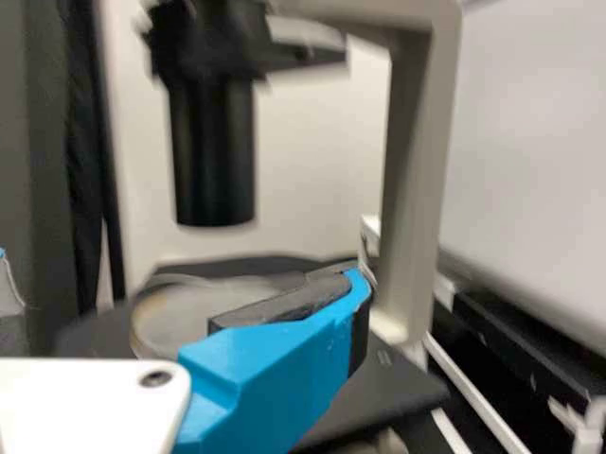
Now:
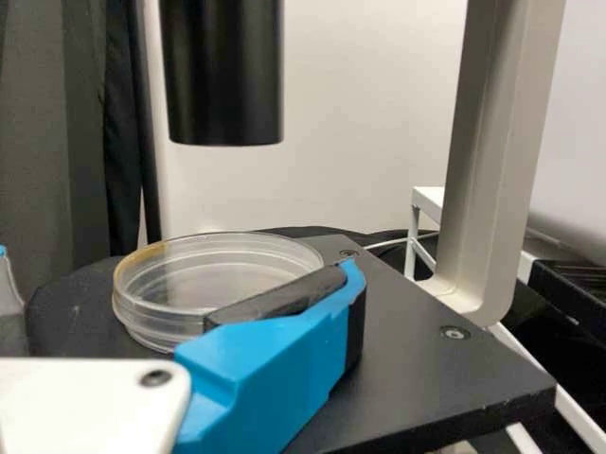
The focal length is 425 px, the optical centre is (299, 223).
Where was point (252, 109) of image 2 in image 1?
[235, 198]
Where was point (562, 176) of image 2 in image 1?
[475, 225]
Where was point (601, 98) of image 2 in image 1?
[500, 168]
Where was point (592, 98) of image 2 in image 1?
[494, 167]
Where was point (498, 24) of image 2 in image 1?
[410, 127]
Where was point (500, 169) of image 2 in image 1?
[414, 230]
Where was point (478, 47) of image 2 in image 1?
[398, 141]
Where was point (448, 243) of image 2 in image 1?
[382, 281]
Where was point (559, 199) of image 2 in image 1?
[472, 243]
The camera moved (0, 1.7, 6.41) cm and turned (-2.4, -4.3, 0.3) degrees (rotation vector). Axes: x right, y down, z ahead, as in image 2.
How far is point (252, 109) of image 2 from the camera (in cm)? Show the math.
Same point in image 1: (235, 198)
Lens distortion: small
Without the rotation = (235, 198) rotated by (2.4, 4.3, -0.3) degrees = (267, 181)
Disparity in y = 181 − 109 = 72 px
Pixels from centre = 181 − 223 = -42 px
Depth = (focal length × move down − pixels from centre × move ahead) / disparity = (425 × 1.7 − (-42) × 6.41) / 72 = (722.5 − (-269.22)) / 72 = 991.72 / 72 = 13.8 cm
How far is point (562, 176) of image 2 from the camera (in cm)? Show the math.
Same point in image 1: (475, 225)
Lens distortion: small
Without the rotation = (475, 225) rotated by (2.4, 4.3, -0.3) degrees = (514, 206)
Disparity in x = 514 − 562 = -48 px
Pixels from centre = 514 − 299 = 215 px
Depth = (focal length × move right − pixels from centre × move ahead) / disparity = (425 × 0 − 215 × 6.41) / (-48) = (0 − 1378.15) / (-48) = -1378.15 / (-48) = 28.7 cm
